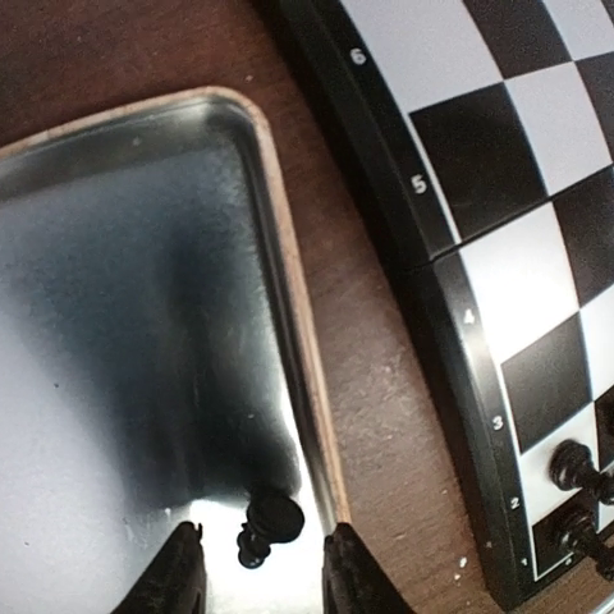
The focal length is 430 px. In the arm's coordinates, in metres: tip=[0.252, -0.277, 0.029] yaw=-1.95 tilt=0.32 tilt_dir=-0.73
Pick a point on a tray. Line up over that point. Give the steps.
Tray: at (32, 385)
Going straight down, the gripper lands at: (258, 513)
Offset right in the picture ~ -0.059 m
Offset up in the picture ~ 0.034 m
Picture right, in the arm's axes = (cos(yaw), sin(yaw)) = (cos(-1.95), sin(-1.95)) = (-0.370, -0.929)
Picture up, in the arm's axes = (-sin(yaw), cos(yaw)) = (0.929, -0.370)
Move = offset right * picture right + offset up * picture up = -0.059 * (-0.370, -0.929) + 0.034 * (0.929, -0.370) = (0.053, 0.042) m
Goal = tip + move = (0.252, -0.277) + (0.053, 0.042) = (0.305, -0.235) m
Length of the move = sqrt(0.053**2 + 0.042**2) = 0.068 m
Lined up already (within 0.02 m)? 0.068 >= 0.02, so no
